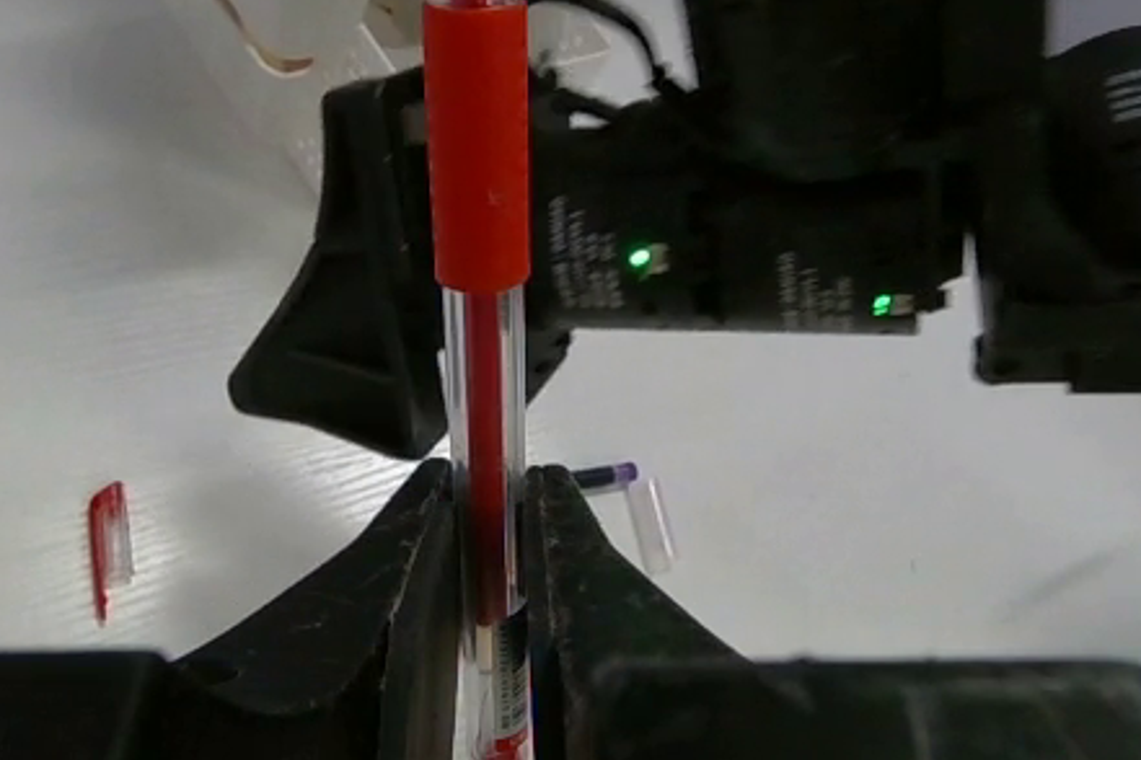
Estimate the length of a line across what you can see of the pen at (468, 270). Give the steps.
Real span: about 1.0 cm
Endpoints: (435, 271), (528, 270)
Span in the image = sqrt((528 - 435)^2 + (271 - 270)^2) = 93 px
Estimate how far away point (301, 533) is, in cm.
39.4
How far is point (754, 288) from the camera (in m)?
0.238
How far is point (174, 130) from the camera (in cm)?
46.5
